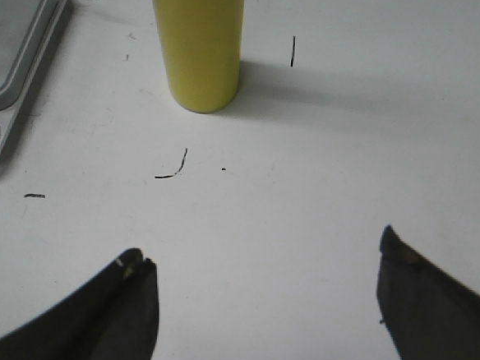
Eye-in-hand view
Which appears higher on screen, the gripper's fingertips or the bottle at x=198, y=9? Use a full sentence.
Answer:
In the image, the bottle at x=198, y=9 appears higher than the gripper's fingertips.
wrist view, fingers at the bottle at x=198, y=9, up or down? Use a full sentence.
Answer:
As shown by the wrist cam, the gripper reaches the bottle in aim by moving up.
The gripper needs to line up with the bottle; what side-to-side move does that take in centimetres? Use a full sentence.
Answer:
Centering the tool tip on the bottle calls for a sideways translation of 4.1cm to the left.
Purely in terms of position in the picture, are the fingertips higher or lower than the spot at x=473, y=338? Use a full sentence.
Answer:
In the picture, the fingertips appear higher than the spot at x=473, y=338.
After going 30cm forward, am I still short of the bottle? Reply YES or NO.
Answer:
NO
